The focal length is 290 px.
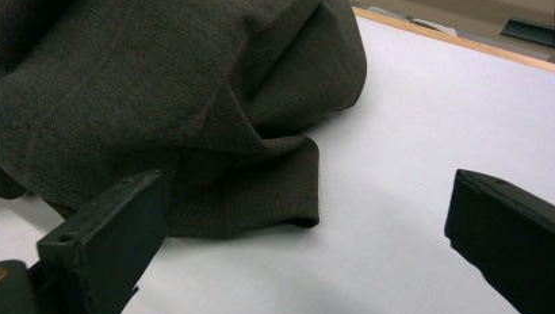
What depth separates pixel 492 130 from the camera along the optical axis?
0.24 m

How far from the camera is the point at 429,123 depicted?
0.23 m

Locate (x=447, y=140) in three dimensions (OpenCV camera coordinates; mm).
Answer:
(130, -13, 223)

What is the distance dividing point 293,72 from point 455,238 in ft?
0.40

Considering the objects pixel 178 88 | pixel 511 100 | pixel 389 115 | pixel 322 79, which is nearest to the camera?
pixel 178 88

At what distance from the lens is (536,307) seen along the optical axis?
0.218 ft

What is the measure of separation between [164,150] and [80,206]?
4.8cm

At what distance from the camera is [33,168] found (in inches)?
5.04

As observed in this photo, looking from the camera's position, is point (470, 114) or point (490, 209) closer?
point (490, 209)

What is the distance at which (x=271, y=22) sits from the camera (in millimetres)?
144

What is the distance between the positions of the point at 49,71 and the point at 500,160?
0.922 ft

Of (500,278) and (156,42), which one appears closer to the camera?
(500,278)

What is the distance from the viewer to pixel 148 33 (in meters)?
0.13

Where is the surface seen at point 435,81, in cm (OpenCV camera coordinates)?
(15.3, -7.3, 28.3)

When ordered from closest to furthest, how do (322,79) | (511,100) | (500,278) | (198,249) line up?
(500,278) < (198,249) < (322,79) < (511,100)

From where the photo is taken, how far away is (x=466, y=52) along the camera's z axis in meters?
0.33

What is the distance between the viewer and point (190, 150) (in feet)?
0.45

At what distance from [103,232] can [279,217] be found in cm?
9.5

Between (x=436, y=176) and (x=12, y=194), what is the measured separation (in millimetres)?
248

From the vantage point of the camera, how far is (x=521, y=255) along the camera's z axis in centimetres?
6.9

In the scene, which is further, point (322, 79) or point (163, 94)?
point (322, 79)

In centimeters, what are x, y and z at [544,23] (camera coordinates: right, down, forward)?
(97.2, -48.5, 106.5)

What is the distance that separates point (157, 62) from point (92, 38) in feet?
0.12
